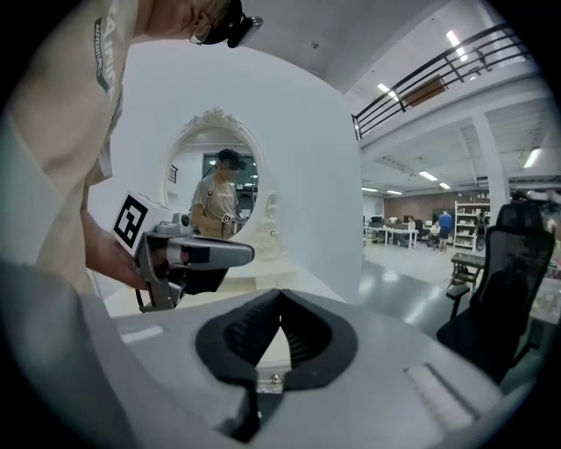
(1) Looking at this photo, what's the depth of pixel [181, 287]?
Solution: about 0.137 m
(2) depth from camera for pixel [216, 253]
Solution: about 0.138 m
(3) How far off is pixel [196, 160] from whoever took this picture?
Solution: about 0.574 m
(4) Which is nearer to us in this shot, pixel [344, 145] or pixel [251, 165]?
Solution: pixel [251, 165]
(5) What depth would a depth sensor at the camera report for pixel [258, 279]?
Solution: about 0.503 m
